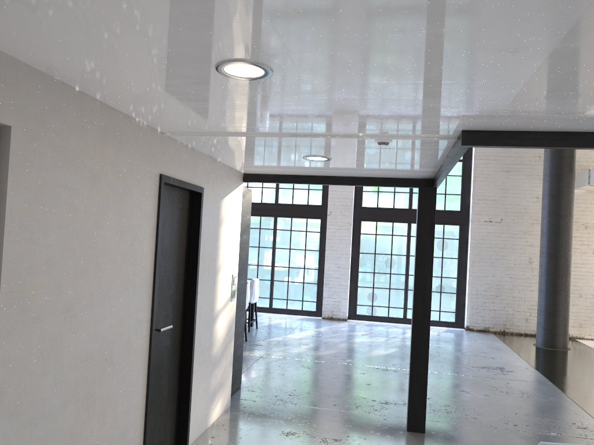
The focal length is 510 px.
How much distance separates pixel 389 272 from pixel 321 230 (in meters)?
1.76

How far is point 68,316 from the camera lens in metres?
2.41

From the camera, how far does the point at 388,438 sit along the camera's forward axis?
4.38 meters

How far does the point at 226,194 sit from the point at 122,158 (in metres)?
1.82

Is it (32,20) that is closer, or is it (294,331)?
(32,20)

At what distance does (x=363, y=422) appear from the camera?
15.6 feet

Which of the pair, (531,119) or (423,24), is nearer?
(423,24)

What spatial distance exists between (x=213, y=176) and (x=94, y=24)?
2611mm

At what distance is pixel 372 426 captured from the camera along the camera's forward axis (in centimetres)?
467

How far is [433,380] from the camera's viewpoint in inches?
254

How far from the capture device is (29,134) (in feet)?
6.87

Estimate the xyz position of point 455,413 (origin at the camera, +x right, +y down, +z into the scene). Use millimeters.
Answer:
(1597, 1844, 5177)

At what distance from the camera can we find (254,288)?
923 centimetres

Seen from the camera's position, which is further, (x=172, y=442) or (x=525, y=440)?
(x=525, y=440)

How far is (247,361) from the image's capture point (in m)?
6.89

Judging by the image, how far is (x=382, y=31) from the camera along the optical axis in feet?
5.15

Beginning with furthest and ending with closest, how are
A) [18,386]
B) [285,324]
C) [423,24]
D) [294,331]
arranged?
[285,324]
[294,331]
[18,386]
[423,24]

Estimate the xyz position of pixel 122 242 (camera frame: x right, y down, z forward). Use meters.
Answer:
(-0.97, 0.07, 2.86)

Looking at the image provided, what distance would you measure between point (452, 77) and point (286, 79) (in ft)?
2.12

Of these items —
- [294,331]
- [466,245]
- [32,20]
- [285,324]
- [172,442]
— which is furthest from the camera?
[466,245]

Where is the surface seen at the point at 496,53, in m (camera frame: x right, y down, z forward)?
(0.66, -0.58, 1.69)

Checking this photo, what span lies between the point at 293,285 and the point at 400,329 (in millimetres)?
2645

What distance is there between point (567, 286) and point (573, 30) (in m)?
8.74
